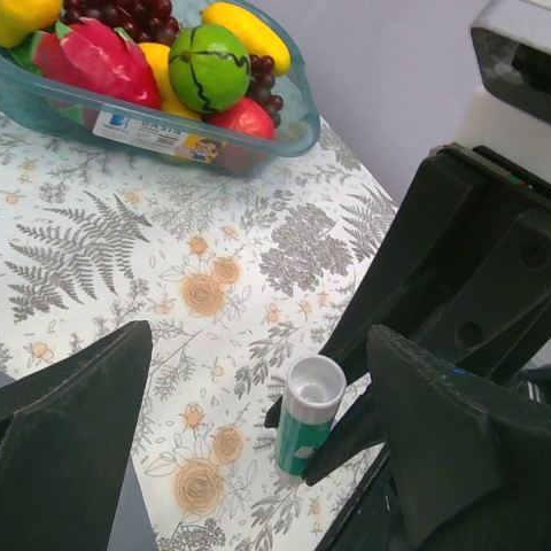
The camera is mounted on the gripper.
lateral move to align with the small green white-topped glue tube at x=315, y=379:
1.9 centimeters to the right
